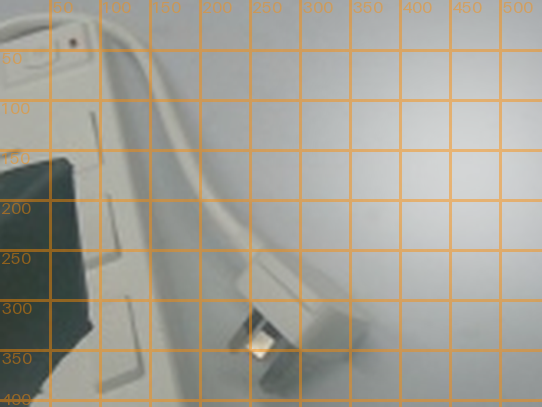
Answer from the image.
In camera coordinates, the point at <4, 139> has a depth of 29.3cm.
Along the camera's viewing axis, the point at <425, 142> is 28.5cm out.
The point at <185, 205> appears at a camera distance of 28.9cm.
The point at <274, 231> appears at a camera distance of 27.4cm.
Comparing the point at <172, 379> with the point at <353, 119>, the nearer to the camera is the point at <172, 379>.
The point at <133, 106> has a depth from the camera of 32.5cm.
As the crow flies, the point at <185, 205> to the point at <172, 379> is 8.5cm.
